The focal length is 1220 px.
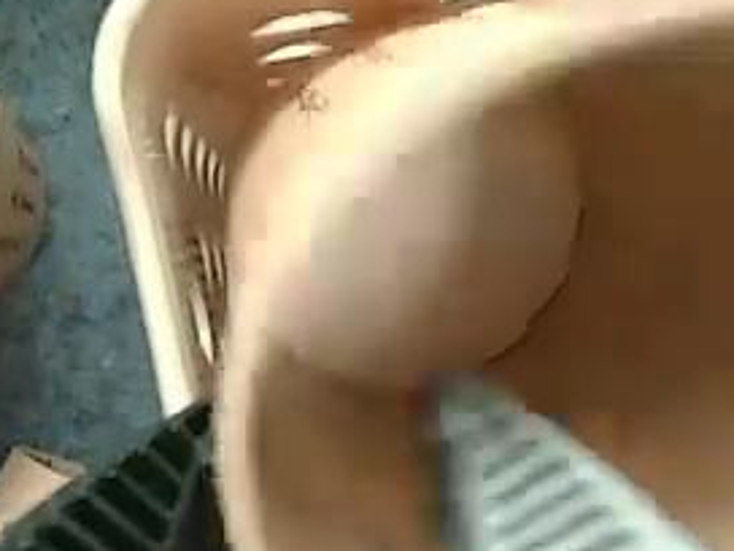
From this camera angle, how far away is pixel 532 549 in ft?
0.341

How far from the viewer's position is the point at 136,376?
0.951 feet

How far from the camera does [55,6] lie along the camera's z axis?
29.2cm

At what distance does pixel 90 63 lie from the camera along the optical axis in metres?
0.292

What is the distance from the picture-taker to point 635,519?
105 mm

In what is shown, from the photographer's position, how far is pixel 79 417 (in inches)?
11.40

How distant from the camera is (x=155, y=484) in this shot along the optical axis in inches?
4.60

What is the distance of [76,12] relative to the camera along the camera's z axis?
0.292m

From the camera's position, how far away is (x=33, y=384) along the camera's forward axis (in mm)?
290
